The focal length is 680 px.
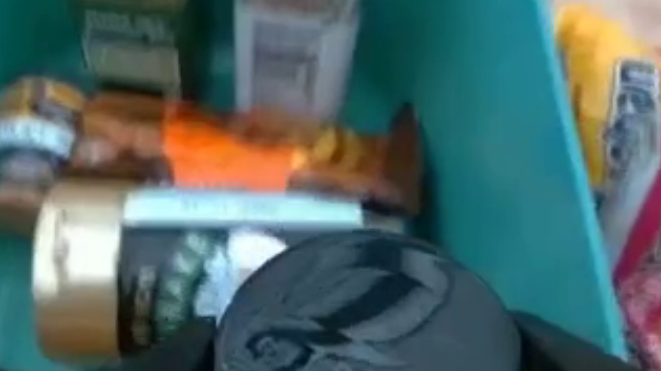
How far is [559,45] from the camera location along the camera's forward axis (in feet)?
0.76

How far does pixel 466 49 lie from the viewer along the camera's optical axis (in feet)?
0.72

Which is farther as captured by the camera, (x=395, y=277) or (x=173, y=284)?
(x=173, y=284)

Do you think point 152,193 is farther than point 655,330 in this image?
Yes

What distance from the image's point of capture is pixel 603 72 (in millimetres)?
223

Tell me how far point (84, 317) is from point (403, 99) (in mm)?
150

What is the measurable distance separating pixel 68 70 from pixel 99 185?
0.335ft

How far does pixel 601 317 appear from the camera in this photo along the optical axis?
0.449ft

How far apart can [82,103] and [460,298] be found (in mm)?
190

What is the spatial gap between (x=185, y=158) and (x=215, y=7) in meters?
0.08

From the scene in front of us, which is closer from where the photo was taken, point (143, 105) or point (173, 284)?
point (173, 284)

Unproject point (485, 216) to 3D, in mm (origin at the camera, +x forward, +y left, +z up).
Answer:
(196, -44, -9)

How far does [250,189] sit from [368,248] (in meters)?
0.12

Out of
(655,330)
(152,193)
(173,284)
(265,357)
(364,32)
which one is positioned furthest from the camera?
(364,32)

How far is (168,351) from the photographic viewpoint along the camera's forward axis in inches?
3.49

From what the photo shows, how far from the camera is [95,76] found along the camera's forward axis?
0.24m

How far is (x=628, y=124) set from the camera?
213mm

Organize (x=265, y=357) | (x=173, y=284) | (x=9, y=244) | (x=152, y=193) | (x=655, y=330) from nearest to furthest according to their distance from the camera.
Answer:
(x=265, y=357) < (x=655, y=330) < (x=173, y=284) < (x=152, y=193) < (x=9, y=244)

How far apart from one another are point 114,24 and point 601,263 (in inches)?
6.63

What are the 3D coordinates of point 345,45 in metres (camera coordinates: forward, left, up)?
(0.237, -0.005, 0.048)

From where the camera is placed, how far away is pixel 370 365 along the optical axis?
78mm

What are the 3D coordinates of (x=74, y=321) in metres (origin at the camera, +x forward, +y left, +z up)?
(0.183, 0.071, -0.038)

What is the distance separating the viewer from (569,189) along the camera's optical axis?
15.4 centimetres
